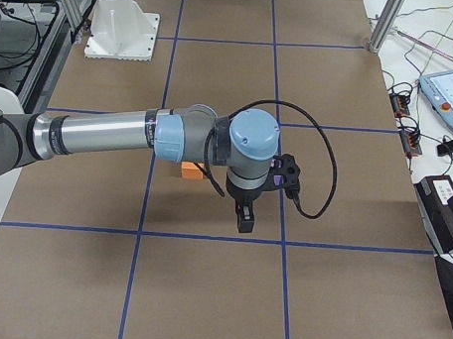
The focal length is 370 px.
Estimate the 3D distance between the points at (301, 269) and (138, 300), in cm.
42.6
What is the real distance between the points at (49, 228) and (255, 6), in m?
1.19
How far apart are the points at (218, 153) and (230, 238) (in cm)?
51.8
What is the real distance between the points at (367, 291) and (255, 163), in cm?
60.6
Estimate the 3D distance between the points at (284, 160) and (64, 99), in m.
0.90
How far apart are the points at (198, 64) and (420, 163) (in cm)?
86.3
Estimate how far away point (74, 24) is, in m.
1.41
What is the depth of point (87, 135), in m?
0.70
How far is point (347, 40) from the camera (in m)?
1.48
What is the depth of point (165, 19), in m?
1.54
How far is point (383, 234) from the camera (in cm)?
101.6
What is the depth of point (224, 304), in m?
0.92
